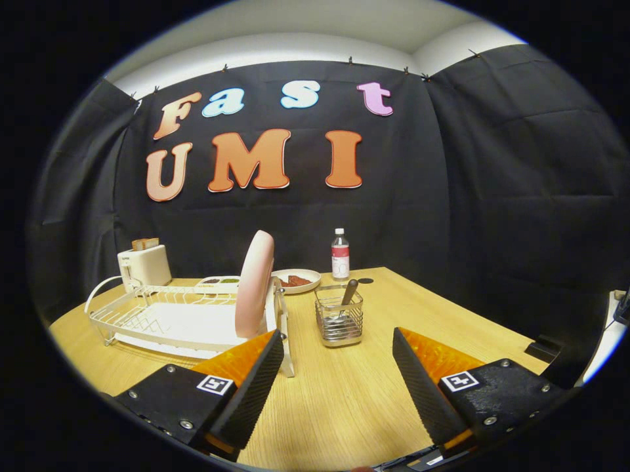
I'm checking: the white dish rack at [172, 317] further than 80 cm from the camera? no
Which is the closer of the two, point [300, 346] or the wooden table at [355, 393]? wooden table at [355, 393]
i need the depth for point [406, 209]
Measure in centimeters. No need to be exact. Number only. 87
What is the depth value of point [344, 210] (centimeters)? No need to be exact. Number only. 85
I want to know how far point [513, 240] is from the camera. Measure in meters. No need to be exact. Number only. 0.55
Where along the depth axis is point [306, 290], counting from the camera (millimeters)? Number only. 599
